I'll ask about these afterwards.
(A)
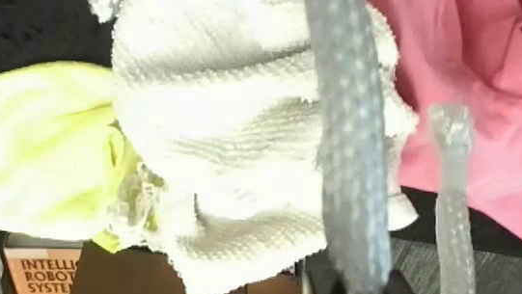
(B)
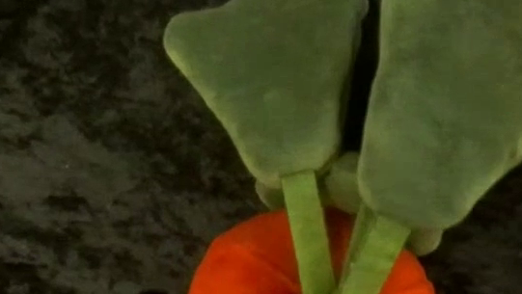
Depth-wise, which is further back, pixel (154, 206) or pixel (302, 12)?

Pixel (154, 206) is further.

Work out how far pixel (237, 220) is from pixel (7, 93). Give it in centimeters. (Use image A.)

I get 17.9 centimeters.

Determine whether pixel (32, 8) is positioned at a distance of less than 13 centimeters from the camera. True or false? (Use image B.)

false

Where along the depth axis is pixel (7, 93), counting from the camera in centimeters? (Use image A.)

The depth is 46.0 centimeters.

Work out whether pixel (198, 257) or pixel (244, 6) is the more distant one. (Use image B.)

Pixel (198, 257), I'd say.

